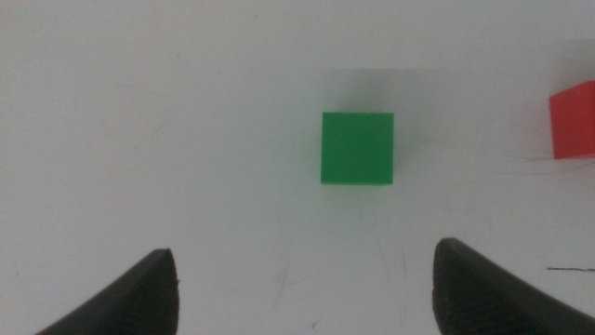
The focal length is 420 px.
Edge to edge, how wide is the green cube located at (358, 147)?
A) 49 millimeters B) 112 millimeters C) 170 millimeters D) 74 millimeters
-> A)
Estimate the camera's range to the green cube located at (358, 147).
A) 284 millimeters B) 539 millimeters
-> A)
